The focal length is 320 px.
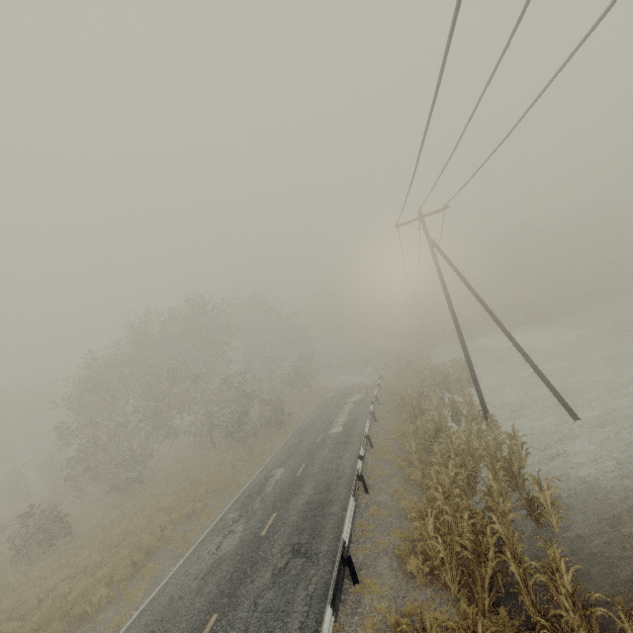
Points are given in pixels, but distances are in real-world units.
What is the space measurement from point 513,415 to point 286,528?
14.1 m

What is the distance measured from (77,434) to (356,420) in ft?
70.5

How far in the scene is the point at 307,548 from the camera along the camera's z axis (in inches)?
449

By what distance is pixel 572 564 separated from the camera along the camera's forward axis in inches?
298

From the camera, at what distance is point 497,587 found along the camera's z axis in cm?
747

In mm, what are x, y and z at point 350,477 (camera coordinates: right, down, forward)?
(1724, 8121, 15992)

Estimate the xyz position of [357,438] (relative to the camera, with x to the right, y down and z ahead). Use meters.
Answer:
(2.75, 8.18, 21.20)

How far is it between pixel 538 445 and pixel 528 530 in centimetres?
593

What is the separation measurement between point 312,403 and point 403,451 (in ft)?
76.0

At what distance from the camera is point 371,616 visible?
822cm

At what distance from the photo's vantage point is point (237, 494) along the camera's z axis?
18.8m

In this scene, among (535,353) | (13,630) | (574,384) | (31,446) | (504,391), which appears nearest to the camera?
(13,630)

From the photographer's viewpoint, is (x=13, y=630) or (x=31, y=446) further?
(x=31, y=446)

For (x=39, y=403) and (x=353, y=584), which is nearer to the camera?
(x=353, y=584)

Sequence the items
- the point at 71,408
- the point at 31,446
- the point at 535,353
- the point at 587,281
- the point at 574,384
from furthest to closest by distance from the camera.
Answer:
1. the point at 587,281
2. the point at 31,446
3. the point at 535,353
4. the point at 71,408
5. the point at 574,384

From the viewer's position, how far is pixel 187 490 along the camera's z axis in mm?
21422

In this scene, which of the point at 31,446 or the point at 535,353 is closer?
the point at 535,353

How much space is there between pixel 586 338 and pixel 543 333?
9181 mm

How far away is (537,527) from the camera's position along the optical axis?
9.58 meters
